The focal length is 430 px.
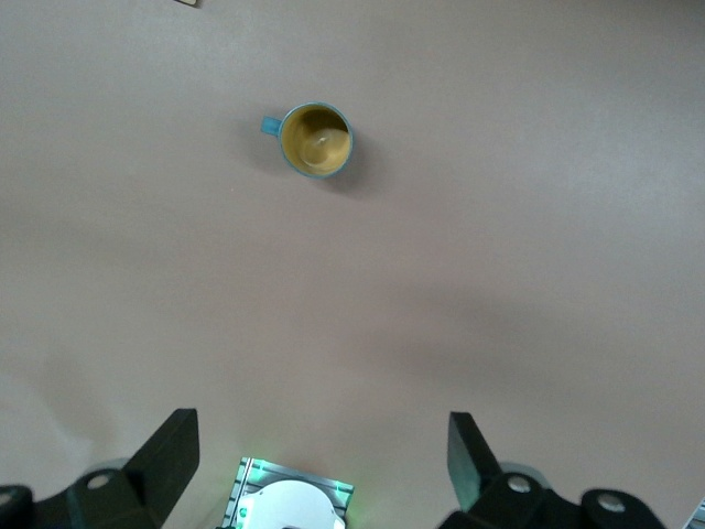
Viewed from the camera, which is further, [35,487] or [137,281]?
[35,487]

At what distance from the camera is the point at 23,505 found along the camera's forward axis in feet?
0.335

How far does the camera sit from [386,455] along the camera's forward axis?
69.9 cm

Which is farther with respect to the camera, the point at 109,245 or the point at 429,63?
the point at 109,245

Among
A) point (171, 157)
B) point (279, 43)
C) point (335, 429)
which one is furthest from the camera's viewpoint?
point (335, 429)

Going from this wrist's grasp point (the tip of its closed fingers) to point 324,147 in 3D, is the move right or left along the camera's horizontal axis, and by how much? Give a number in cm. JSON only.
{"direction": "left", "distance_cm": 3.0}

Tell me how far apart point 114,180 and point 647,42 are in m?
0.716

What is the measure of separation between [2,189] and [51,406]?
344 millimetres

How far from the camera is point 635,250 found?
1.969 ft

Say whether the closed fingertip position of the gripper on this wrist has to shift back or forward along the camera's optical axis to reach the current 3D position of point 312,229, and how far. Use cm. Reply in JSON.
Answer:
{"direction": "forward", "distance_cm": 43.3}

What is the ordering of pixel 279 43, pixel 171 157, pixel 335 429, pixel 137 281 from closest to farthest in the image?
pixel 279 43
pixel 171 157
pixel 137 281
pixel 335 429

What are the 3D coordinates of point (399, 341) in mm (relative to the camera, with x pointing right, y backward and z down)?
(66, -641, 112)

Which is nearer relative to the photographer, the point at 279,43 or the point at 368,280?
the point at 279,43

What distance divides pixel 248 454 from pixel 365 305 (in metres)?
0.326

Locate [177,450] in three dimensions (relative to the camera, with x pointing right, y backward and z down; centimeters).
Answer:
(-5.6, -13.4, 5.8)

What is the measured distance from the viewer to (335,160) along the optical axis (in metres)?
0.570

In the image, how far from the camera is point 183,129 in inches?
22.08

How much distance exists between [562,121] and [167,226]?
55.2 centimetres

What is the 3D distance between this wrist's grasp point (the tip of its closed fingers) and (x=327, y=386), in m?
0.517

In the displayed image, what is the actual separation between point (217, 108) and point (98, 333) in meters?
0.383

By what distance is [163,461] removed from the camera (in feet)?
0.403

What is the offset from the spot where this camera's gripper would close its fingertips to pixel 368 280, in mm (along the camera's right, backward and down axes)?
(30, -452, -39)

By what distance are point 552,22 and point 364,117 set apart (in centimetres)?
25.8

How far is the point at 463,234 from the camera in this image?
596 millimetres

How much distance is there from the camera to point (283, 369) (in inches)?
25.83

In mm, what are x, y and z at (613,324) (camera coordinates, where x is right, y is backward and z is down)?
(384, -631, 87)

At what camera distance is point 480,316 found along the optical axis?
2.065ft
